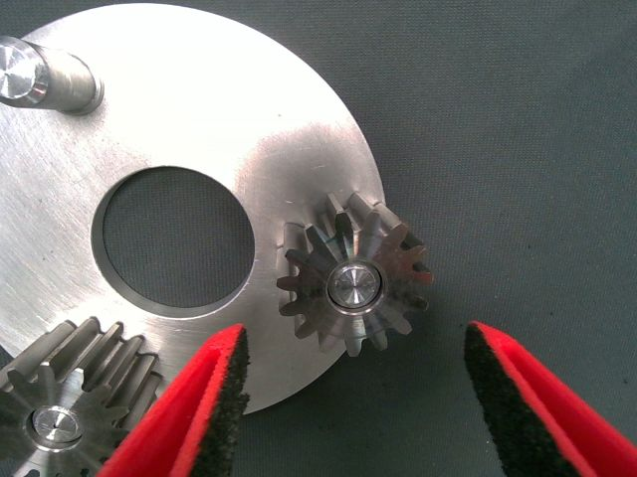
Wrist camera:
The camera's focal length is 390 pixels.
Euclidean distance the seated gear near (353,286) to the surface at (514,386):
4.1 centimeters.
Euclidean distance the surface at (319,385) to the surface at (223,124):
9.9 centimeters.
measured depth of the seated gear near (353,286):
9.6 centimeters.
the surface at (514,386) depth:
7.0 centimeters.
